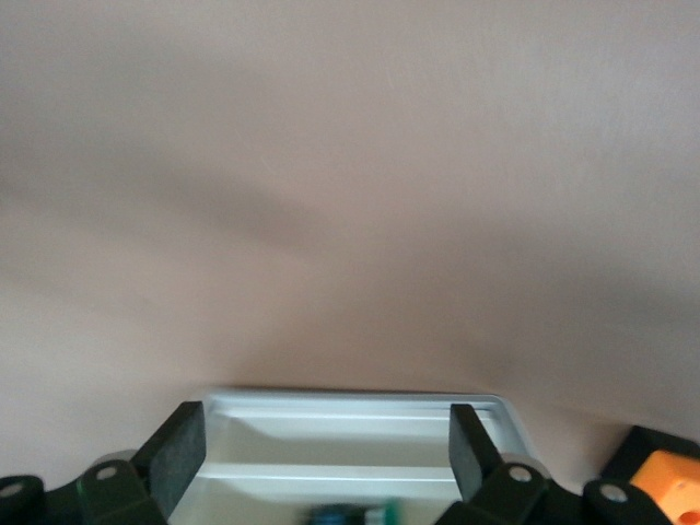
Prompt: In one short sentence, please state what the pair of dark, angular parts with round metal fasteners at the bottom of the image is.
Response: They are the fingers of a gripper.

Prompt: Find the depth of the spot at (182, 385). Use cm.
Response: 41.5

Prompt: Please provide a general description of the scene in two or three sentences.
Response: A plain, pale surface with soft shadows fills most of the view. At the bottom, the dark fingers of a gripper appear in front of a light-coloured container with a raised rim. Part of a blurred object is visible at the lower edge, between the fingers.

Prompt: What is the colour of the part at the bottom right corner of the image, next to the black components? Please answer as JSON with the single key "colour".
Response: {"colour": "orange"}

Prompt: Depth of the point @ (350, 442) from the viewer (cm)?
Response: 40.4

